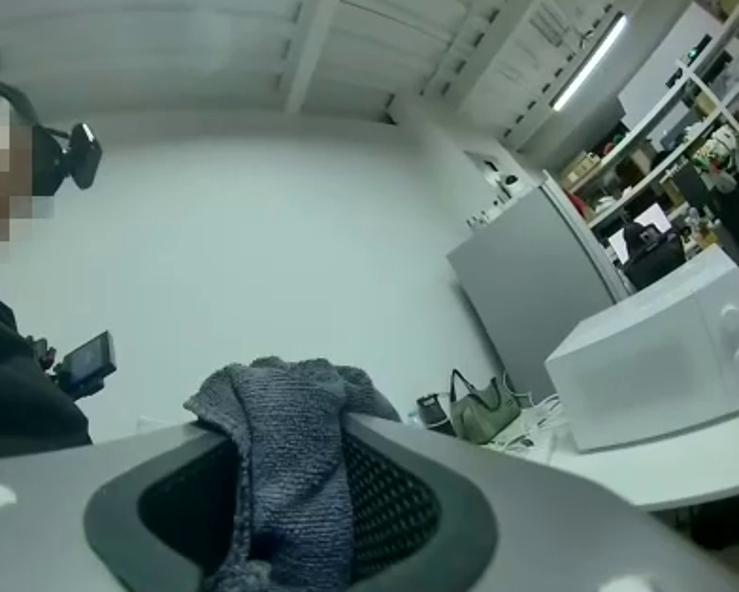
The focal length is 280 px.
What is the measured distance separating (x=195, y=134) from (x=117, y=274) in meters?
0.814

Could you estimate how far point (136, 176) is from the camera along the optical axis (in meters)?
0.833

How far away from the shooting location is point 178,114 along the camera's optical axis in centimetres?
107.5

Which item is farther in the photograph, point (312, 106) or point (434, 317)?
point (312, 106)

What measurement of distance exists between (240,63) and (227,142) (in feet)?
1.742

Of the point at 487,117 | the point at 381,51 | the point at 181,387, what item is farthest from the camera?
the point at 487,117

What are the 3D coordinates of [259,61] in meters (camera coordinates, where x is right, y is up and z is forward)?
(-0.541, 1.297, 1.201)

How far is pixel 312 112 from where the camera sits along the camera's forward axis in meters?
1.640

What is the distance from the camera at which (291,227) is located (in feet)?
3.530

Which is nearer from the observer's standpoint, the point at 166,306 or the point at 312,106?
the point at 166,306

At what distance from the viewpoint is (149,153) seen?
2.963ft

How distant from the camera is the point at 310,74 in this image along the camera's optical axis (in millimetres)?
1290

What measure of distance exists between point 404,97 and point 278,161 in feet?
4.072

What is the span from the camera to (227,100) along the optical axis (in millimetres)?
1309

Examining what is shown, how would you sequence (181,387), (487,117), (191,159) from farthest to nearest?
(487,117)
(191,159)
(181,387)

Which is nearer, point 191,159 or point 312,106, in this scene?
point 191,159

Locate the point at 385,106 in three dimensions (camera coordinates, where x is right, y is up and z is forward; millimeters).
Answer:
(177, 1426, 1950)

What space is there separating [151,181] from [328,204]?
0.761 meters

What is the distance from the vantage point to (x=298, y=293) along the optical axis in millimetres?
967

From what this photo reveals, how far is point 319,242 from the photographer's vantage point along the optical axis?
1.108 meters

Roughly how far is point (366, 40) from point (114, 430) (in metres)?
2.204

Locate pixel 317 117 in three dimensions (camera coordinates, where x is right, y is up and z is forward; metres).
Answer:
(-0.276, 1.091, 1.546)

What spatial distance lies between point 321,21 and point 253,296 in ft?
4.491
